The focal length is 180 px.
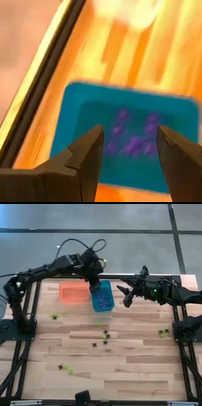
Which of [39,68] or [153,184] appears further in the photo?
[39,68]

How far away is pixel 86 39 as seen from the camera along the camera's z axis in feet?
1.117

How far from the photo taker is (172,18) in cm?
34.7

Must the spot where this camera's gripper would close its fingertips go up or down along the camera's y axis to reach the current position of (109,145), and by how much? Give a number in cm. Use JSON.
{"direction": "down", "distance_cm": 5.1}

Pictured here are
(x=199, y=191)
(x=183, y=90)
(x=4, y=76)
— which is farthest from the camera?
(x=4, y=76)

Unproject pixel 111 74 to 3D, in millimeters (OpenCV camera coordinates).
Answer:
(20, -46, 322)

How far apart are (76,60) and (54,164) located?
0.286 meters

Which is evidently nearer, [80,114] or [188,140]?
[188,140]

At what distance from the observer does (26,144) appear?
29.6cm

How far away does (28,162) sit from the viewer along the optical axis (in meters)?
0.288

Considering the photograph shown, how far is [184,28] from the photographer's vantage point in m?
0.341

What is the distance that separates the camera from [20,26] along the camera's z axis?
1.348 meters

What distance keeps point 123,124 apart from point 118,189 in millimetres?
99

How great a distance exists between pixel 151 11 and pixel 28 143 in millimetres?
318

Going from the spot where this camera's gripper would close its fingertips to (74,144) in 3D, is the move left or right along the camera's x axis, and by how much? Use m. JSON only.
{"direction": "left", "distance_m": 0.030}

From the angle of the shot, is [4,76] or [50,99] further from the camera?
[4,76]

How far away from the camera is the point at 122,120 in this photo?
0.973 feet

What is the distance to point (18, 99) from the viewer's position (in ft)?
1.000

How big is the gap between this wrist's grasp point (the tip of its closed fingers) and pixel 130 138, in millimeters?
186

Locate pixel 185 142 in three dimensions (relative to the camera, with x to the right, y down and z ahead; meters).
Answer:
(0.038, 0.018, 0.077)

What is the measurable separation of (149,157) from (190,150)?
224 millimetres

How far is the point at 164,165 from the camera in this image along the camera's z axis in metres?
0.088

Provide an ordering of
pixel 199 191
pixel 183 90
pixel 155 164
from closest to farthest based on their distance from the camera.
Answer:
pixel 199 191 → pixel 155 164 → pixel 183 90

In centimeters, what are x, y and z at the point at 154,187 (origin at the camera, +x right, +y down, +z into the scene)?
(7.3, 11.7, 24.0)

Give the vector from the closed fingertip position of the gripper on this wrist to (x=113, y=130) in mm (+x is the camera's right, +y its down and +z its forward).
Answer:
(2, 28, 184)

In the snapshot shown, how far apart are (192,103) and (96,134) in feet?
0.645
